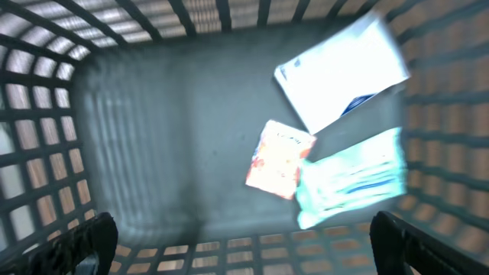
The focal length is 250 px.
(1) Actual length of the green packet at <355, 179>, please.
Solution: about 118 mm
